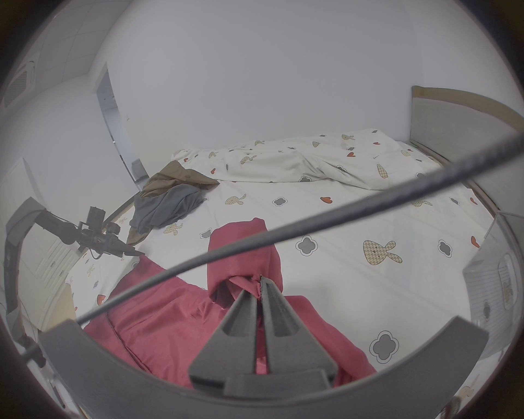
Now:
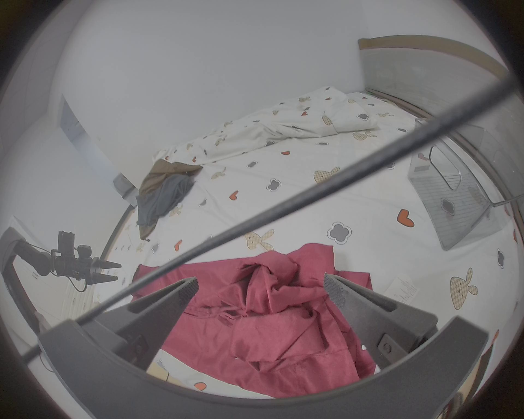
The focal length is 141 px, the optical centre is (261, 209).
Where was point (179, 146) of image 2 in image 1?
[201, 152]
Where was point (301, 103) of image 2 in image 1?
[344, 140]
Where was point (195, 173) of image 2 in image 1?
[209, 188]
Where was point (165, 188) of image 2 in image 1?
[168, 198]
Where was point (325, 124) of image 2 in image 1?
[380, 176]
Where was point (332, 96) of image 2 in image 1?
[381, 142]
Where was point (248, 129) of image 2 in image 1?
[284, 156]
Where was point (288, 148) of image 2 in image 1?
[328, 193]
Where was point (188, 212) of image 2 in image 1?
[186, 239]
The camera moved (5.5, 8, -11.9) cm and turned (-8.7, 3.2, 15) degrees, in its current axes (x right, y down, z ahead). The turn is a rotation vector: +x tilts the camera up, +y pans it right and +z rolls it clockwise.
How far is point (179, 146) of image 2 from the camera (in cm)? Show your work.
Match in image 1: (201, 152)
Lens distortion: too large to triangulate
Depth by eye ≈ 105.6 cm
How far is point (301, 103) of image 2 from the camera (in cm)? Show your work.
Match in image 1: (344, 140)
Lens distortion: too large to triangulate
Depth by eye ≈ 76.6 cm
